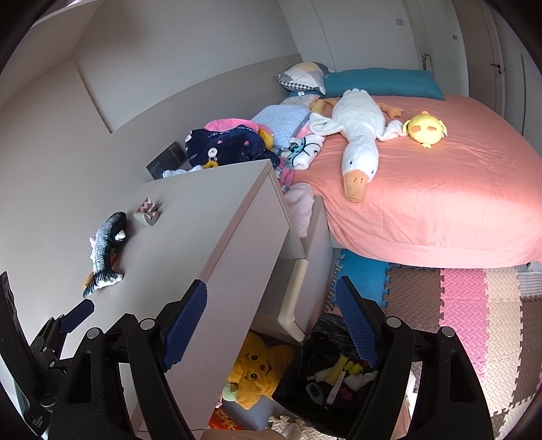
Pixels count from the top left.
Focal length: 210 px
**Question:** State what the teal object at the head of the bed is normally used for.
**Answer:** It is a pillow, normally used to support the head while sleeping.

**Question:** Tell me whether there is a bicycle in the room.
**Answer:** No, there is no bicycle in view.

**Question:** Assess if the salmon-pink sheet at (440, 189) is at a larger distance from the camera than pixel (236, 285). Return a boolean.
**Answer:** True

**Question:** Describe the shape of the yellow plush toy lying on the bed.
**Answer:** Roundish, like a ball

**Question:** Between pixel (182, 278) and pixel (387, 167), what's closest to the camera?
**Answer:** Pixel (182, 278).

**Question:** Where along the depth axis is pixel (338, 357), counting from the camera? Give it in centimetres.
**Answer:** Approximately 66.2 centimeters.

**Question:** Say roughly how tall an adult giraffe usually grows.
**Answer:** About 4 to 6 metres

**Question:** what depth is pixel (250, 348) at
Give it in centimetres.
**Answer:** Approximately 73.4 centimeters.

